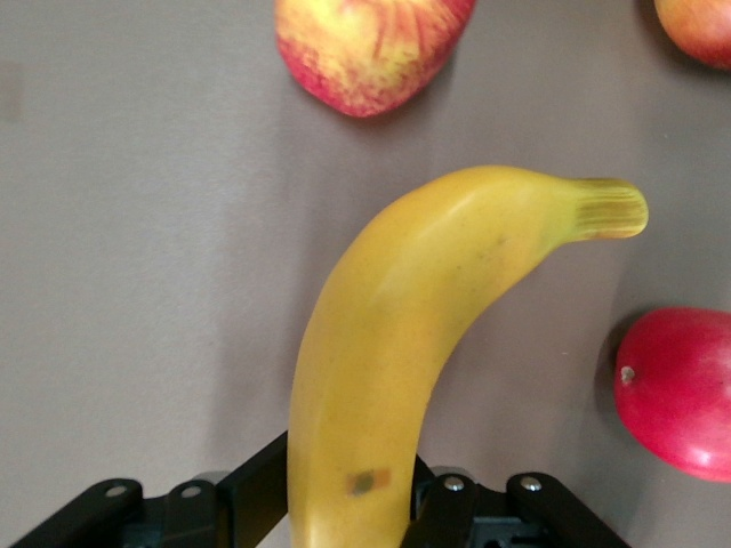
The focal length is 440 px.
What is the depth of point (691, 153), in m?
0.224
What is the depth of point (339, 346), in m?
0.105
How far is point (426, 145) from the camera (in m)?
0.204
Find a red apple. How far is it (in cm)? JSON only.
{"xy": [697, 23], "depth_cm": 18.8}
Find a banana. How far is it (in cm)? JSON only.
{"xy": [450, 246], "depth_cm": 10.6}
